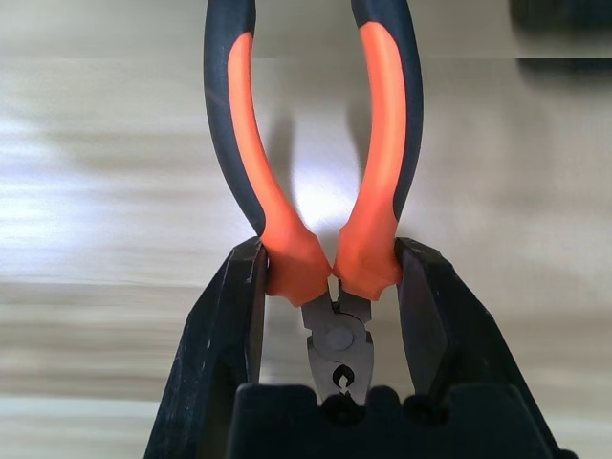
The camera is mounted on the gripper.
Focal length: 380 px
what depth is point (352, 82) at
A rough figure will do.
19 centimetres
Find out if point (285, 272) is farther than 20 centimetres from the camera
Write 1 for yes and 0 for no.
0
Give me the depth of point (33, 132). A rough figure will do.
20 centimetres
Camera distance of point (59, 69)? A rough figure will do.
20 centimetres
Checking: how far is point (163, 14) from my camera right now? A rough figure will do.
20 centimetres
